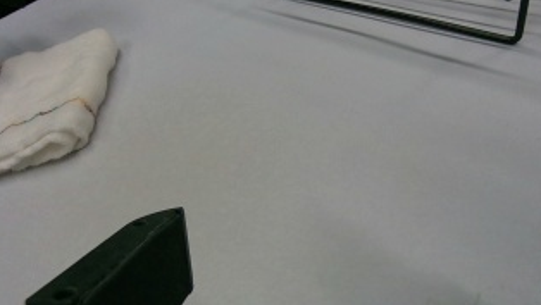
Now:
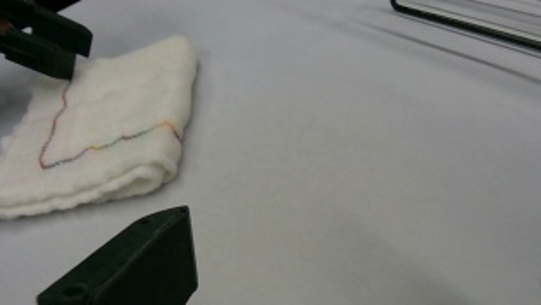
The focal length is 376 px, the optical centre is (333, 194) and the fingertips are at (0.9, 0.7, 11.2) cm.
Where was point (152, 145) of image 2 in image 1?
[63, 116]
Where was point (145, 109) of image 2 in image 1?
[62, 89]
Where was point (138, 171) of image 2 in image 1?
[49, 137]
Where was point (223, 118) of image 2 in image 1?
[134, 94]
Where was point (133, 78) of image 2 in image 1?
[55, 66]
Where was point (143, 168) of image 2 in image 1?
[54, 134]
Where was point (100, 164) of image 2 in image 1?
[18, 136]
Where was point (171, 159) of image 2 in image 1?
[81, 127]
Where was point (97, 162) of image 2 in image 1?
[16, 135]
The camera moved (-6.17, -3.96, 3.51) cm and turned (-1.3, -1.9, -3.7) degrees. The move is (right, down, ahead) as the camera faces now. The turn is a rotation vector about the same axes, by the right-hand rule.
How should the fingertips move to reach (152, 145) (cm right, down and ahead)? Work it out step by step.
Match in image 1: (63, 116)
Lens distortion: small
With the camera's turn undone = (63, 116) rotated by (1.3, 1.9, 3.7) degrees = (86, 92)
Parallax in x = 86 - 152 = -66 px
Pixels from centre = 86 - 333 = -247 px
Depth = (focal length · move right - pixels from centre · move ahead) / parallax = (376 · (-6.17) - (-247) · 3.51) / (-66) = (-2319.92 - (-866.97)) / (-66) = -1452.95 / (-66) = 22.0 cm
Right of the camera = (x - centre x) · depth / focal length = (152 - 333) · 22.0 / 376 = -10.6 cm
Down from the camera = (y - centre y) · depth / focal length = (145 - 194) · 22.0 / 376 = -2.9 cm
From the fingertips = (right, down, depth) - fingertips = (-10.6, -2.9, 22.0) - (0.9, 0.7, 11.2) = (-11.5, -3.6, 10.8) cm
Is that point where the fingertips would close? no
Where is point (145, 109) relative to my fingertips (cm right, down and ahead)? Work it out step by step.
Match in image 1: (62, 89)
Lens distortion: small
With the camera's turn undone = (62, 89) rotated by (1.3, 1.9, 3.7) degrees = (86, 66)
Parallax in x = 86 - 145 = -59 px
Pixels from centre = 86 - 333 = -247 px
Depth = (focal length · move right - pixels from centre · move ahead) / parallax = (376 · (-6.17) - (-247) · 3.51) / (-59) = (-2319.92 - (-866.97)) / (-59) = -1452.95 / (-59) = 24.6 cm
Right of the camera = (x - centre x) · depth / focal length = (145 - 333) · 24.6 / 376 = -12.3 cm
Down from the camera = (y - centre y) · depth / focal length = (109 - 194) · 24.6 / 376 = -5.6 cm
From the fingertips = (right, down, depth) - fingertips = (-12.3, -5.6, 24.6) - (0.9, 0.7, 11.2) = (-13.2, -6.3, 13.4) cm
Is that point where the fingertips would close? no
